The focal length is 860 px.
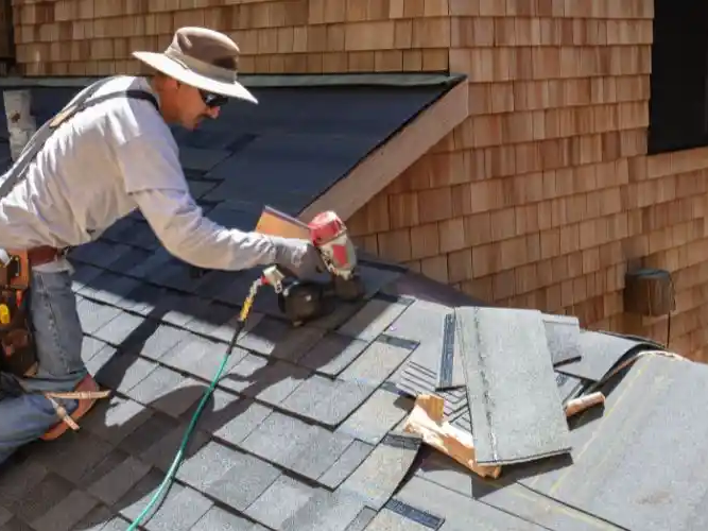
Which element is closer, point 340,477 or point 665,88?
point 340,477

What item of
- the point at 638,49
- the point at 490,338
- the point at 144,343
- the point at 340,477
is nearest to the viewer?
the point at 340,477

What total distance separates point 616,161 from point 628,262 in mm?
815

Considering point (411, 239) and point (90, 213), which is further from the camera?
point (411, 239)

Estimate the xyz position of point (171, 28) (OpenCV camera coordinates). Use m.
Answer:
(-1.34, -1.74, 6.32)

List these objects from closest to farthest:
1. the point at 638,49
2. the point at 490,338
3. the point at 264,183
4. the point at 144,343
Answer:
1. the point at 490,338
2. the point at 144,343
3. the point at 264,183
4. the point at 638,49

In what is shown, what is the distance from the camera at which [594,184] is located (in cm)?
604

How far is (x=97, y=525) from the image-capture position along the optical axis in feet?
9.49

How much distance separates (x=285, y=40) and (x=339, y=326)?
269cm

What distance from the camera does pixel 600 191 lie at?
6.10 meters

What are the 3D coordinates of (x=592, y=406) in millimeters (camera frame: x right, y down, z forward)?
(768, 452, 2759)

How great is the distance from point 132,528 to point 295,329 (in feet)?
3.42

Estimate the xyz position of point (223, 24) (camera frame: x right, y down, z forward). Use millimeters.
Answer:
(-893, -1644, 5880)

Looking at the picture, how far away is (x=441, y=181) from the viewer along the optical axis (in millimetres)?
5021

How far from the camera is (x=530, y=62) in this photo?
5264 millimetres

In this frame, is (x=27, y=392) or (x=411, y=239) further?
(x=411, y=239)

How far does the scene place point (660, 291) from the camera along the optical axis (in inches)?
250

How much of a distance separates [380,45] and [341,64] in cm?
36

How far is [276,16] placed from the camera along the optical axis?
18.1 feet

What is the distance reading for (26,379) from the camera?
11.4ft

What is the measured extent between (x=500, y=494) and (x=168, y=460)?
122 centimetres

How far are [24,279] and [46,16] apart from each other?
5.24 meters

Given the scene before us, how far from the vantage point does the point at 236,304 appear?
3.78 metres
